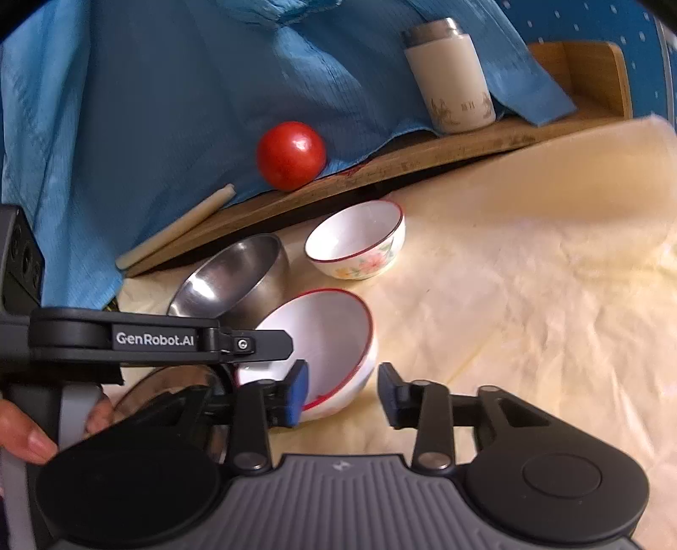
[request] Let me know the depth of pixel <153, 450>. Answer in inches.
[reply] 2.1 in
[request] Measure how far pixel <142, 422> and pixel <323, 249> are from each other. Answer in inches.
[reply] 9.0 in
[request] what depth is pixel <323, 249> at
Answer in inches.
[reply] 10.9 in
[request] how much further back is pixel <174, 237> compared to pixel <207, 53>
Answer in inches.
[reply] 5.4 in
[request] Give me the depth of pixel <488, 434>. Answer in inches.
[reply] 2.7 in
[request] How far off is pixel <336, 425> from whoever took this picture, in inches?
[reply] 6.5 in
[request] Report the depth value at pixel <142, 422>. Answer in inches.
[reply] 2.5 in
